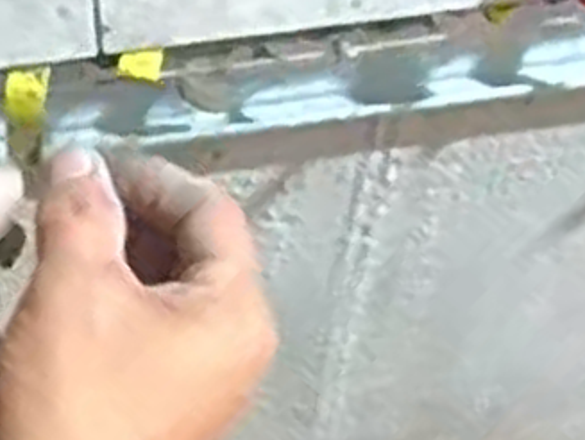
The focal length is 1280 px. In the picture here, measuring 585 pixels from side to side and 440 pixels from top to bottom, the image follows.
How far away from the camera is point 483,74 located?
46.8 centimetres

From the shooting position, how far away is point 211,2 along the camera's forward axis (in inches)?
15.37

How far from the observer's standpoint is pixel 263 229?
1.646 feet

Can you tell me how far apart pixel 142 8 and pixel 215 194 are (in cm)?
6.1

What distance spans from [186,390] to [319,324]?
226 mm

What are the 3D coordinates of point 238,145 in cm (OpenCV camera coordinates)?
(-2.0, -2.7, 46.6)

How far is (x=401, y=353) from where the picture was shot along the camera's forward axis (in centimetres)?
58.8

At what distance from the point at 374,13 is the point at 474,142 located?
10.4 cm

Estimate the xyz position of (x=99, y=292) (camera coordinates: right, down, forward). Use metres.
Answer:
(-0.050, 0.019, 0.328)

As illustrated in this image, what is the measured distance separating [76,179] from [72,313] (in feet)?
0.18

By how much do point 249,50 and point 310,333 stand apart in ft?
0.59

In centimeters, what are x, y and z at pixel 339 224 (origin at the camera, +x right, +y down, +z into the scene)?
(1.8, 0.2, 51.3)

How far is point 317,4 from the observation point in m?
0.40

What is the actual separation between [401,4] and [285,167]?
94 millimetres

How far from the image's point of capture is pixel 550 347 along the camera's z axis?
612mm

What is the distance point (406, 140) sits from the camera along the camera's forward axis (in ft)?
1.60

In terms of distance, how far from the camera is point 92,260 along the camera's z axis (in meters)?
0.34

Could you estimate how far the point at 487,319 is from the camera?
58.4 centimetres
